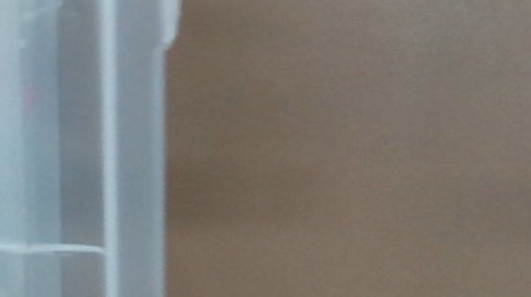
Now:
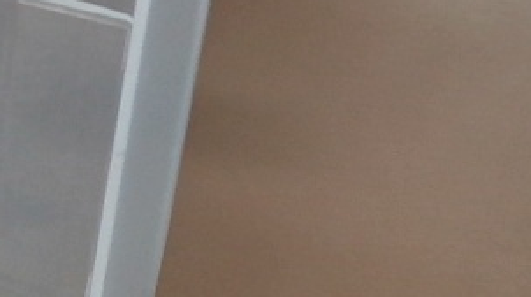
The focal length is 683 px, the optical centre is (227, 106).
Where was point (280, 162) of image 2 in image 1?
[399, 291]
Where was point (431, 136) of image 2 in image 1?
[529, 239]
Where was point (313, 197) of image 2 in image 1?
out of view
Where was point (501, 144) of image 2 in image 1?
out of view
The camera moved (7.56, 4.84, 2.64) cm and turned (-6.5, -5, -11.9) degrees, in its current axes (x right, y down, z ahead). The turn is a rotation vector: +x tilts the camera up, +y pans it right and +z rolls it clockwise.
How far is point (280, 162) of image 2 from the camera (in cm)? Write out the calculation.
Same point in image 1: (399, 291)
Lens distortion: small
Corrected for the turn = (399, 291) rotated by (6.5, 5, 11.9) degrees = (424, 251)
Parallax in x = 424 − 280 = 144 px
Pixels from centre = 424 − 227 = 197 px
Depth = (focal length × move right − pixels from centre × move ahead) / parallax = (683 × 7.56 − 197 × 2.64) / 144 = (5163.48 − 520.08) / 144 = 4643.4 / 144 = 32.2 cm
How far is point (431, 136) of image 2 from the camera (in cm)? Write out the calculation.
Same point in image 1: (529, 239)
Lens distortion: small
Corrected for the turn = (529, 239) rotated by (6.5, 5, 11.9) degrees = (568, 231)
Parallax in x = 568 − 431 = 137 px
Pixels from centre = 568 − 227 = 341 px
Depth = (focal length × move right − pixels from centre × move ahead) / parallax = (683 × 7.56 − 341 × 2.64) / 137 = (5163.48 − 900.24) / 137 = 4263.24 / 137 = 31.1 cm
